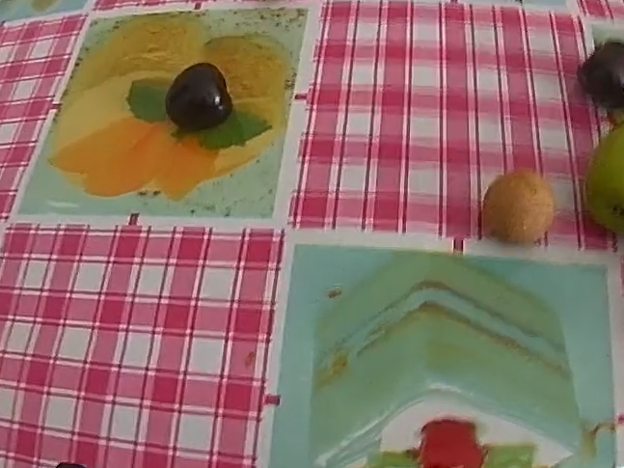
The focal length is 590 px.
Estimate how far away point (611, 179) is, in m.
0.18
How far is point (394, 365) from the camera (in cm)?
19.2
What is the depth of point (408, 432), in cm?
18.3
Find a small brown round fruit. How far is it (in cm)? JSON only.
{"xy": [518, 201], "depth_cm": 18.8}
